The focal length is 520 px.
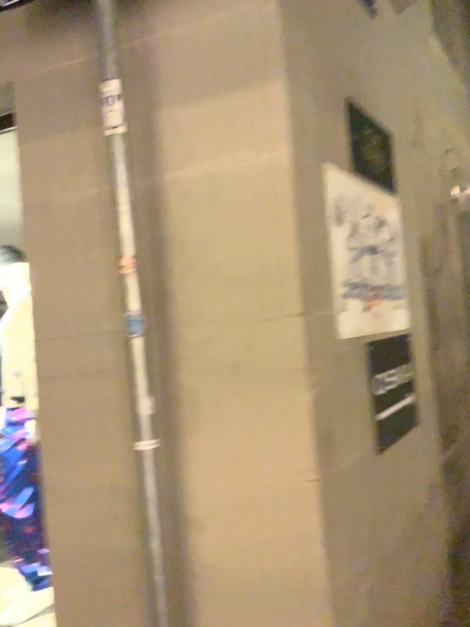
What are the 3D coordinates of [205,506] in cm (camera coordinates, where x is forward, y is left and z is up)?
(155, 8, -59)

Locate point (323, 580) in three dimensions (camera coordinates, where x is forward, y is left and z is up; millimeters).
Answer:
(1489, -253, -776)

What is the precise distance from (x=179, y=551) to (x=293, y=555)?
0.36 m

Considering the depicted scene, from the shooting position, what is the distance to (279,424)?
4.99ft

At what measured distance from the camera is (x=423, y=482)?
1826mm

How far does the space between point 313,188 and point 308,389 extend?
2.16 feet

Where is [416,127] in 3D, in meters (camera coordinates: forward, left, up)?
(2.17, -0.75, 0.74)

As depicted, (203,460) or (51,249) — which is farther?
(51,249)

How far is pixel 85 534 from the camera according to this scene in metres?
1.69

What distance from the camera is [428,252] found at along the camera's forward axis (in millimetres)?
2146

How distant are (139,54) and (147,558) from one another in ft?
5.14

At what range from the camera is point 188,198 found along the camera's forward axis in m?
1.59

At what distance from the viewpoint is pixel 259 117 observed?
5.01ft

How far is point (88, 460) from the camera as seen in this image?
5.59ft

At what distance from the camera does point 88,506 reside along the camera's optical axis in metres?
1.69

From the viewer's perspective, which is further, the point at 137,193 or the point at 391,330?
the point at 391,330

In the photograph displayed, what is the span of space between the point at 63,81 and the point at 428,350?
1.68 metres

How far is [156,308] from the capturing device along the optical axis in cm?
163

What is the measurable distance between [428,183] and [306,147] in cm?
75

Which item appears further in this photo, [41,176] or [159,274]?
[41,176]

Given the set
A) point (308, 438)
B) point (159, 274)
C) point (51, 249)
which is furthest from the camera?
point (51, 249)

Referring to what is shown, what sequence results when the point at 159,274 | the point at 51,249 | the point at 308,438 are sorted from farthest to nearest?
the point at 51,249, the point at 159,274, the point at 308,438

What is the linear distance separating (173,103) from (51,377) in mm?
955
